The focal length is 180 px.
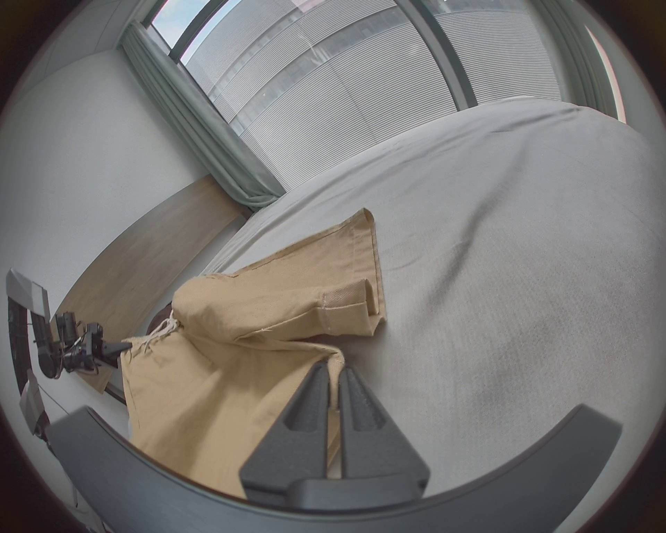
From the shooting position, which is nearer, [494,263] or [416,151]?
[494,263]

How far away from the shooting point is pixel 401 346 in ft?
0.344

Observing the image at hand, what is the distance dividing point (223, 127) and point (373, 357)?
1461mm

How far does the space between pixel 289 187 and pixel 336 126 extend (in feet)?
1.808

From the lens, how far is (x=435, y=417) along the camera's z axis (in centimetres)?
6.6

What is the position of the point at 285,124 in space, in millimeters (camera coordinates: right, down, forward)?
(-311, -940, 972)

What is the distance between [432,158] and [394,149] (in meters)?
0.301

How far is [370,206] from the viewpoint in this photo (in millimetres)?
274

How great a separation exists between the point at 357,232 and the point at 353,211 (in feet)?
0.277

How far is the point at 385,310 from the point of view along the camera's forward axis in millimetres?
130

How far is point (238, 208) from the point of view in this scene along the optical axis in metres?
1.227

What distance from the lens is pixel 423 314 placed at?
0.111 meters

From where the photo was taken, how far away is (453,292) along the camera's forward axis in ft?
0.352

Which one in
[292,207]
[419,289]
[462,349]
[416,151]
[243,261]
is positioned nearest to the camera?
[462,349]

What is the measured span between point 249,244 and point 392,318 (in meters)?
0.556

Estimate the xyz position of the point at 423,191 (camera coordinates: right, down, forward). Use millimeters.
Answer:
(126, -105, 222)

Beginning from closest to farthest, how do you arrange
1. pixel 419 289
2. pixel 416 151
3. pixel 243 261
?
pixel 419 289, pixel 416 151, pixel 243 261

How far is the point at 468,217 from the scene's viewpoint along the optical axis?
0.142 meters

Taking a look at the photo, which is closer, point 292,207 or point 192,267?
point 292,207

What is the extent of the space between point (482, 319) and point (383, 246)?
0.387 feet

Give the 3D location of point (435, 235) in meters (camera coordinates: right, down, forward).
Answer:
(0.096, -0.029, 0.153)

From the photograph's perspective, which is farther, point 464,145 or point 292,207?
point 292,207

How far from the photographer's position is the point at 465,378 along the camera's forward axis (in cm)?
7.1
